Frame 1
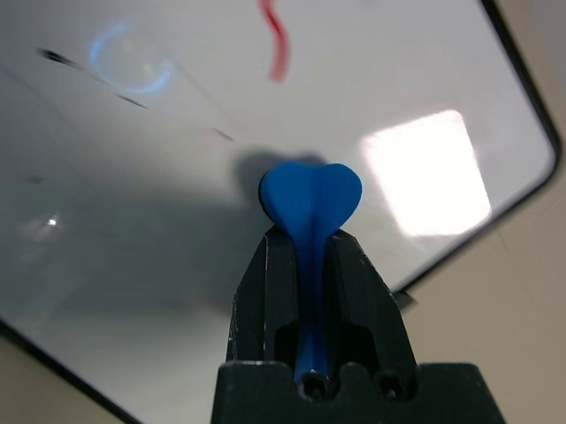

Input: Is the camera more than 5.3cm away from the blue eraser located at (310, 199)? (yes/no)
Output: Yes
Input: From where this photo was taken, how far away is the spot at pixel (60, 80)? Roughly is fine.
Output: The camera is 11cm from the spot at pixel (60, 80).
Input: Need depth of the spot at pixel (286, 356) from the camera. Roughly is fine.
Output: Estimated at 8cm.
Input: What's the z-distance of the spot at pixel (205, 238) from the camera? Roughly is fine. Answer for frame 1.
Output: Somewhere near 13cm.
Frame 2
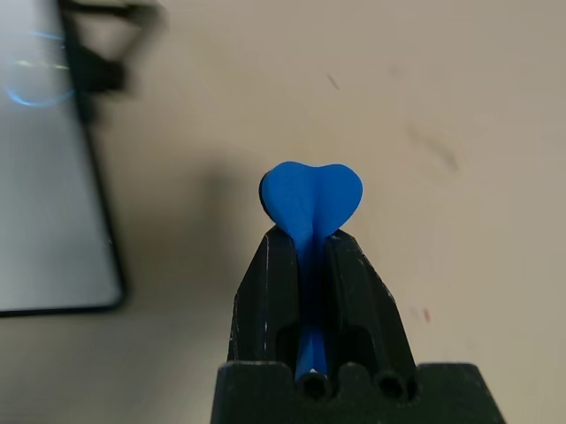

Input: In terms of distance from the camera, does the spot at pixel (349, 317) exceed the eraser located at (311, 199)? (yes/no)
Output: No
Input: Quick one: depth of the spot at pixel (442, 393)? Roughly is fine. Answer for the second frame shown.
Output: That's 6cm.
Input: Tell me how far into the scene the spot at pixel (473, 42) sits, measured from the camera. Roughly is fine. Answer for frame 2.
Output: Close to 23cm.
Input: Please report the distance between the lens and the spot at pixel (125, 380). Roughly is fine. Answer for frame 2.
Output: Looks like 17cm.
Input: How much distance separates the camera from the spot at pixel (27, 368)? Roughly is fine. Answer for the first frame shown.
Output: Roughly 12cm.
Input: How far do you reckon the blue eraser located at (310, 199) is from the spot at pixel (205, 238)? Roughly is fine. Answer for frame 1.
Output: Looks like 4cm.
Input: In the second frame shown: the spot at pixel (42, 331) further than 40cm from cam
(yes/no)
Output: No
